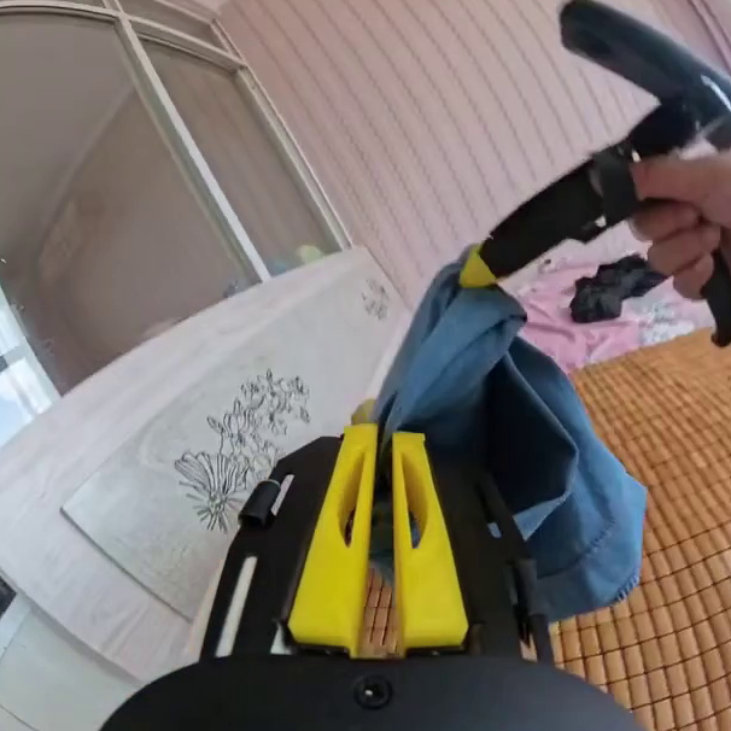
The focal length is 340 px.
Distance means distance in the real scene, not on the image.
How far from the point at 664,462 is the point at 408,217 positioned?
2127mm

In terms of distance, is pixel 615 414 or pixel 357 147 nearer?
pixel 615 414

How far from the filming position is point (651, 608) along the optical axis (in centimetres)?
35.2

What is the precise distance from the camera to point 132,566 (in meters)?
0.38

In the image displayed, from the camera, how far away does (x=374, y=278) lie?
2.16 meters

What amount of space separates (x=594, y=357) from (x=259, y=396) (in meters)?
1.14

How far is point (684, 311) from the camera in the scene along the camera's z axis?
3.423 feet

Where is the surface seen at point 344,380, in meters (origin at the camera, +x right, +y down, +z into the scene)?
(-0.076, 0.053, 1.223)

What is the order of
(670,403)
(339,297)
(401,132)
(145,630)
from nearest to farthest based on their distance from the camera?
(145,630) → (670,403) → (339,297) → (401,132)

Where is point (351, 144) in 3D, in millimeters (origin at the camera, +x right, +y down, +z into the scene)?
(-115, -1526, 2113)

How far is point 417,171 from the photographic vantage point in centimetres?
213.4

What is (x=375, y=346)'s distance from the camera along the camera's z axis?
1645 mm

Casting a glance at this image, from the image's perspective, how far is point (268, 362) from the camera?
35.92 inches

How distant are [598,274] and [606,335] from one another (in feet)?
1.88

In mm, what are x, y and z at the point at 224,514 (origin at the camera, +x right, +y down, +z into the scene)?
(-270, 270, 570)

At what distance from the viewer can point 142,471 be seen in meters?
0.48

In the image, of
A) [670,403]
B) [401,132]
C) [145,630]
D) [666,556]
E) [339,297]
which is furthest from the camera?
[401,132]

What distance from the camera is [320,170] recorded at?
2203mm

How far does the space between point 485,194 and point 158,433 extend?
2.35 metres

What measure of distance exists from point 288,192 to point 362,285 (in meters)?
0.83

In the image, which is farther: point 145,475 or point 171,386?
point 171,386

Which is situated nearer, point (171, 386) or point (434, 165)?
point (171, 386)

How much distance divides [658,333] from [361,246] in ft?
6.02
